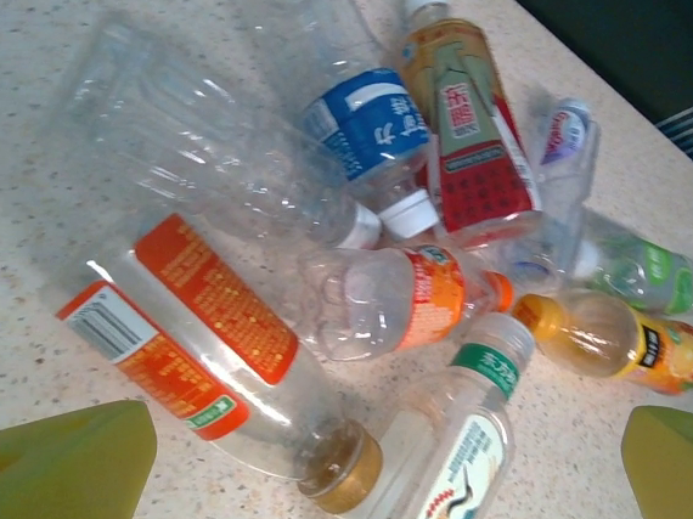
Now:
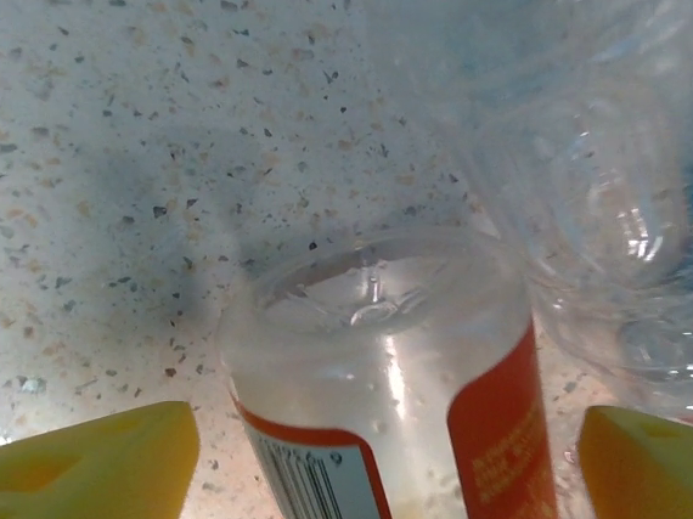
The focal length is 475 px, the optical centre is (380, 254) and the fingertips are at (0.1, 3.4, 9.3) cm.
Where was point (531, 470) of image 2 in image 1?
[204, 272]
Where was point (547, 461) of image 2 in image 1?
[223, 270]
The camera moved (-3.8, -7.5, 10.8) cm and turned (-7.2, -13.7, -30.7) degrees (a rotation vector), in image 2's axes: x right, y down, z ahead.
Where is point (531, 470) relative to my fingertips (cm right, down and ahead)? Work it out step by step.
In image 1: (204, 272)
Lens distortion: small
With the camera's turn undone = (204, 272) rotated by (7.2, 13.7, 30.7) degrees = (348, 156)
Disparity in y = 156 - 470 = -314 px
Pixels from centre = 156 - 254 = -98 px
Depth = (focal length * move down - pixels from centre * move ahead) / disparity = (475 * (-7.5) - (-98) * 10.8) / (-314) = (-3562.5 - (-1058.4)) / (-314) = -2504.1 / (-314) = 8.0 cm
Right of the camera = (x - centre x) * depth / focal length = (531 - 380) * 8.0 / 475 = 2.5 cm
Down from the camera = (y - centre y) * depth / focal length = (470 - 254) * 8.0 / 475 = 3.6 cm
From the fingertips = (right, down, depth) - fingertips = (2.5, 3.6, 8.0) - (0.1, 3.4, 9.3) = (2.4, 0.2, -1.3) cm
Would the fingertips close on that exact spot? maybe
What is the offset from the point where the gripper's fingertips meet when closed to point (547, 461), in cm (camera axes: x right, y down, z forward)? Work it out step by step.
In image 1: (223, 270)
Lens distortion: small
With the camera's turn undone = (223, 270) rotated by (7.2, 13.7, 30.7) degrees = (364, 163)
Disparity in y = 163 - 461 = -298 px
Pixels from centre = 163 - 254 = -91 px
Depth = (focal length * move down - pixels from centre * move ahead) / disparity = (475 * (-7.5) - (-91) * 10.8) / (-298) = (-3562.5 - (-982.8)) / (-298) = -2579.7 / (-298) = 8.7 cm
Right of the camera = (x - centre x) * depth / focal length = (547 - 380) * 8.7 / 475 = 3.1 cm
Down from the camera = (y - centre y) * depth / focal length = (461 - 254) * 8.7 / 475 = 3.8 cm
From the fingertips = (right, down, depth) - fingertips = (3.1, 3.8, 8.7) - (0.1, 3.4, 9.3) = (3.0, 0.4, -0.6) cm
Would the fingertips close on that exact spot? maybe
